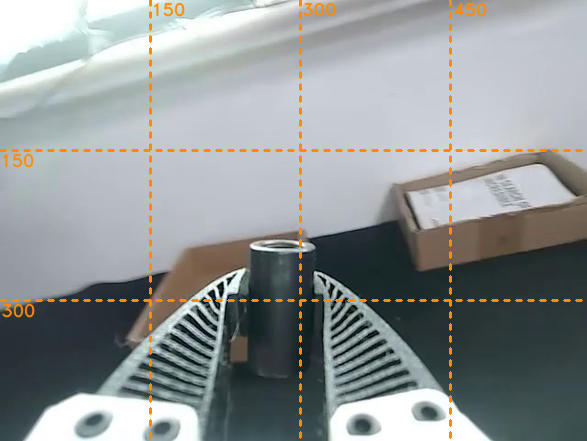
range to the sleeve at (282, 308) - 12.2 cm.
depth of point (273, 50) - 43.4 cm.
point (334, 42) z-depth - 42.7 cm.
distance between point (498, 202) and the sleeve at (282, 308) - 36.8 cm.
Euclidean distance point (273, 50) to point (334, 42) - 6.3 cm.
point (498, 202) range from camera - 42.0 cm.
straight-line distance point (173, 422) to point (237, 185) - 45.1 cm.
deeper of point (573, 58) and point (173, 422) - Point (573, 58).
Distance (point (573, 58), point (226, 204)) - 41.2 cm.
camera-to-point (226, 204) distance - 53.1 cm.
